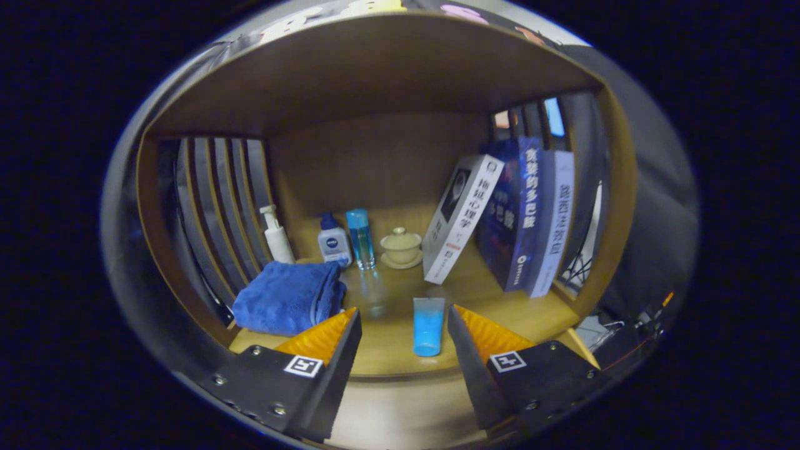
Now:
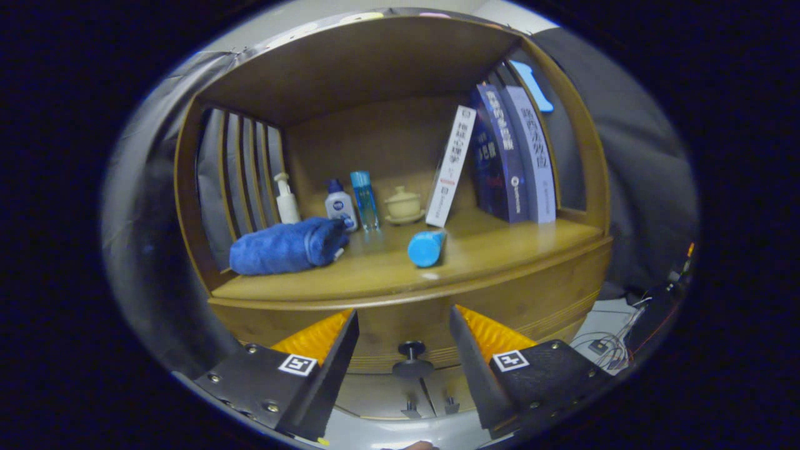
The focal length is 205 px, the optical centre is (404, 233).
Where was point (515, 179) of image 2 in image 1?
[523, 257]
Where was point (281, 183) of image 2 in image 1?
[268, 216]
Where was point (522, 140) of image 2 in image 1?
[545, 221]
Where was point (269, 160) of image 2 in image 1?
[252, 185]
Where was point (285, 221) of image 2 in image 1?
[277, 259]
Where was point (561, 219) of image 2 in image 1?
[552, 294]
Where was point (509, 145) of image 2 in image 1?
[529, 222]
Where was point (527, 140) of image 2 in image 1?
[551, 223]
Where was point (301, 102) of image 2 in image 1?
[287, 114]
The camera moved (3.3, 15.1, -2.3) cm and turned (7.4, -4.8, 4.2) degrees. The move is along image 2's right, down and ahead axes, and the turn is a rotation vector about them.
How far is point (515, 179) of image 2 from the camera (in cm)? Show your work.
Match in image 1: (523, 257)
Lens distortion: too large to triangulate
Depth ≈ 26.4 cm
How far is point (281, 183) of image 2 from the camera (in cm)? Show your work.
Match in image 1: (268, 216)
Lens distortion: too large to triangulate
Depth ≈ 38.4 cm
